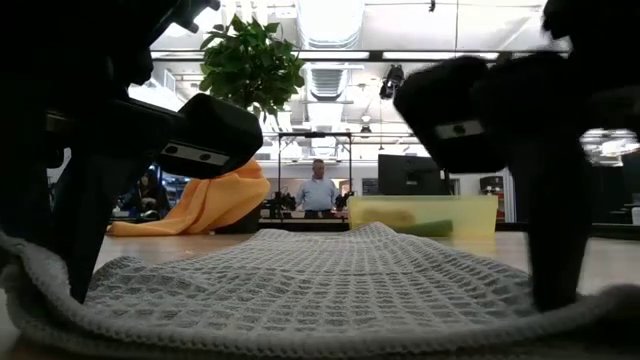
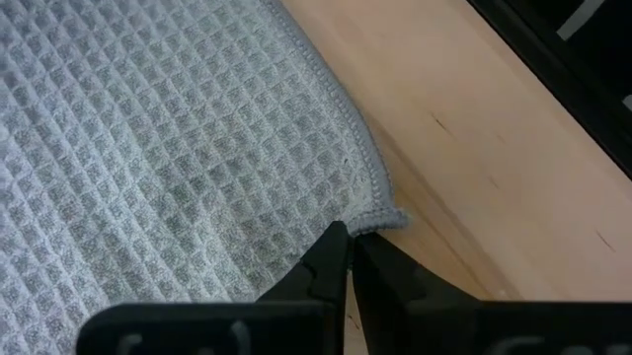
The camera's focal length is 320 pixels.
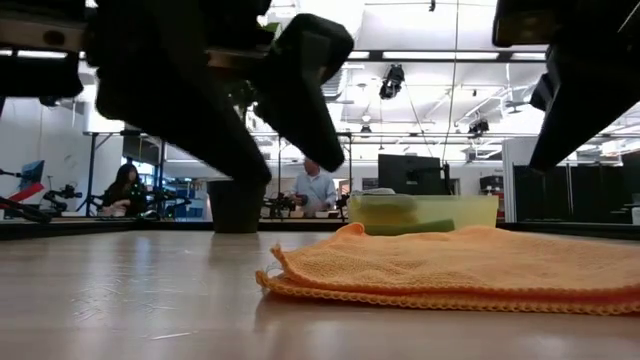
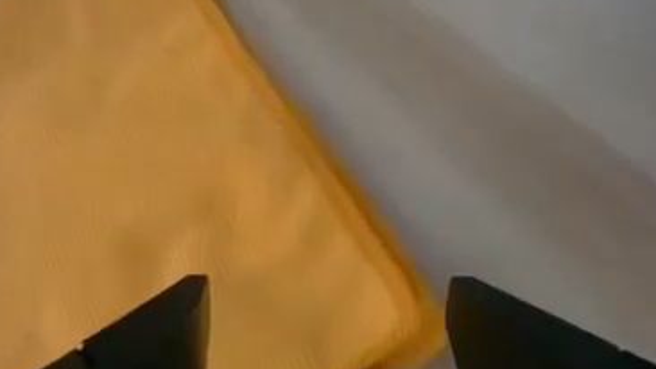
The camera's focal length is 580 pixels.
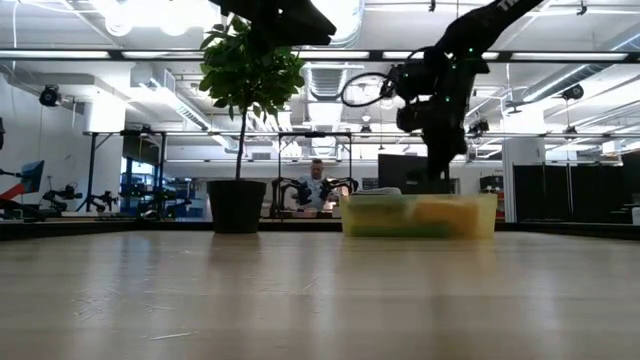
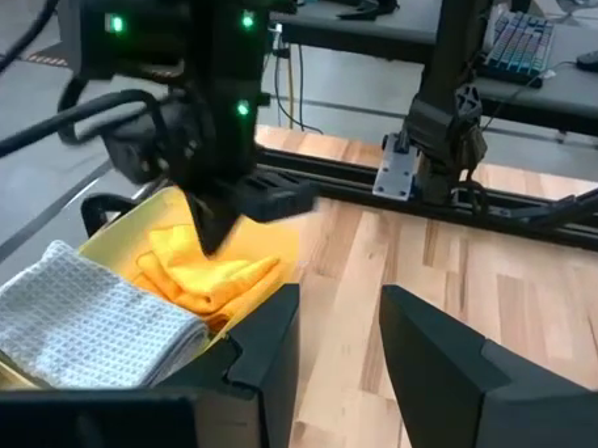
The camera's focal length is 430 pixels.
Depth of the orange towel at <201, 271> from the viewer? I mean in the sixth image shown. Approx. 42.3 cm.
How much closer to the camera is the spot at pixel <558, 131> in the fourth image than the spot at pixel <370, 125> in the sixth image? 239.8 cm.
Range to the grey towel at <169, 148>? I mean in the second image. Approx. 12.0 cm.
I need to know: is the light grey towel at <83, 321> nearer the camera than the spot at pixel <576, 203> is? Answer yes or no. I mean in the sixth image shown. Yes.
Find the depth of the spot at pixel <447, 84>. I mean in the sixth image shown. Approx. 46.4 cm.
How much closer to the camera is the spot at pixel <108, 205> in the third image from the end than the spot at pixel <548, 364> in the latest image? 22.3 cm.
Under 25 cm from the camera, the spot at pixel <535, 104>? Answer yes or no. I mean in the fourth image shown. Yes.
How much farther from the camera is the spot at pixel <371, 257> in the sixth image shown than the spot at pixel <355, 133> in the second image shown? 39.3 cm.
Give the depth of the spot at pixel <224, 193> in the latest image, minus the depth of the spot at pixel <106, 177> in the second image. 18.2 cm.
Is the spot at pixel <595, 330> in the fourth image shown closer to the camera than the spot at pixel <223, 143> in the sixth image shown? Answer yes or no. Yes.
